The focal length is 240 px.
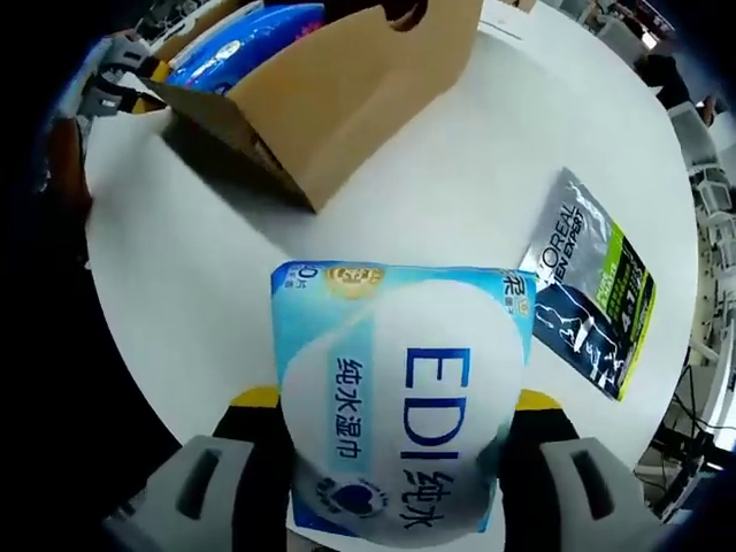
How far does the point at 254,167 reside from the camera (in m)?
0.134

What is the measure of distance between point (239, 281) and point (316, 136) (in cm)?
9.6

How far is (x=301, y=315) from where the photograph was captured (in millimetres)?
65

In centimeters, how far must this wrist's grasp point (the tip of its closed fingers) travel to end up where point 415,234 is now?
8.1

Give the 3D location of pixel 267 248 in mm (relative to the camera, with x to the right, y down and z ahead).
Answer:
(-67, -19, 129)

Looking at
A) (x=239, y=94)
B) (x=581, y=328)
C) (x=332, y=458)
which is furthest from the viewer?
(x=581, y=328)

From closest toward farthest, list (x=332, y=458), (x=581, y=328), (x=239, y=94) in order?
(x=239, y=94)
(x=332, y=458)
(x=581, y=328)

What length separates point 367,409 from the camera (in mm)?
61

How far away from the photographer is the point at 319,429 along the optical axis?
0.062m

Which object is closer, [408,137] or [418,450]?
[418,450]

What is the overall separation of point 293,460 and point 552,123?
0.269 meters

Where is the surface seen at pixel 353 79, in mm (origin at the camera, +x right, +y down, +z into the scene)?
(-11, -75, 67)

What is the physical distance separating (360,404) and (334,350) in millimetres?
17

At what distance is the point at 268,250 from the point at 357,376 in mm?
99

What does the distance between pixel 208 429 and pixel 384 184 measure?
21.1 cm

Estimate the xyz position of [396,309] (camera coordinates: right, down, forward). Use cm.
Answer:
(0.3, 0.8, 6.3)

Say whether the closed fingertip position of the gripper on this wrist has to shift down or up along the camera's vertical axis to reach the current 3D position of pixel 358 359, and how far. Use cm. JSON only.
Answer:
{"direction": "up", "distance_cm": 3.4}

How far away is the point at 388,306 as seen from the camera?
0.209ft

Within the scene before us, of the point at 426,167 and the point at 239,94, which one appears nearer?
the point at 239,94

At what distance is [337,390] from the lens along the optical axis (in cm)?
6.2

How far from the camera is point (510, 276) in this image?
6.8 centimetres

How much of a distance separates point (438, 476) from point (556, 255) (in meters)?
0.134

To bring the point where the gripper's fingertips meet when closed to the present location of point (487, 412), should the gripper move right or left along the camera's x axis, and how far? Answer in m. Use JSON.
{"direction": "right", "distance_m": 0.019}

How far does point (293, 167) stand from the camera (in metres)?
0.081

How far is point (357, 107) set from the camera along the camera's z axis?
0.271ft

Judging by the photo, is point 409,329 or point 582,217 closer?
point 409,329

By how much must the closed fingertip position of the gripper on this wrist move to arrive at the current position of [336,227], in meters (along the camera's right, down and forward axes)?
(-0.037, -0.085, 0.001)
